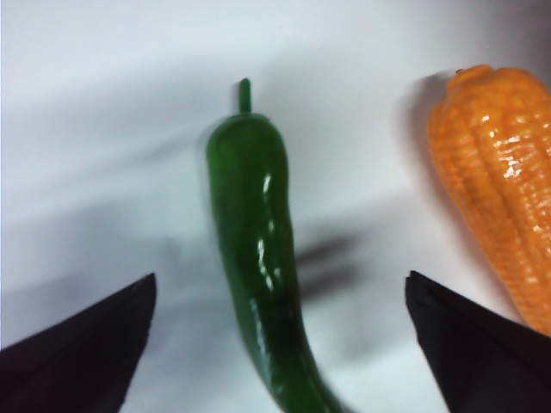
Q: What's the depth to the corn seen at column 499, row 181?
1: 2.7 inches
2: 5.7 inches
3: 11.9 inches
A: 2
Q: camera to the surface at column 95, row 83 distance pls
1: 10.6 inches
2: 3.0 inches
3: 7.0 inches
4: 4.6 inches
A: 3
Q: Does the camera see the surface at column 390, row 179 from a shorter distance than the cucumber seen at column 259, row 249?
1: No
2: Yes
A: 1
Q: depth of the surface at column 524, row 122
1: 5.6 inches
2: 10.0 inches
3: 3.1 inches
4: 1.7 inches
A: 1
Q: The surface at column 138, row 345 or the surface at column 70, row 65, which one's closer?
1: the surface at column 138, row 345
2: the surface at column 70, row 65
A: 1
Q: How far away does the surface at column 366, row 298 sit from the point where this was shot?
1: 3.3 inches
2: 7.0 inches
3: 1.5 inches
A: 2
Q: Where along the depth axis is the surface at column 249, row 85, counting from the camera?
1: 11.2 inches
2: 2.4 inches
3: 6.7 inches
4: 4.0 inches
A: 3
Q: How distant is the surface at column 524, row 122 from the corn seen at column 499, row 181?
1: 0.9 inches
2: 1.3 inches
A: 1
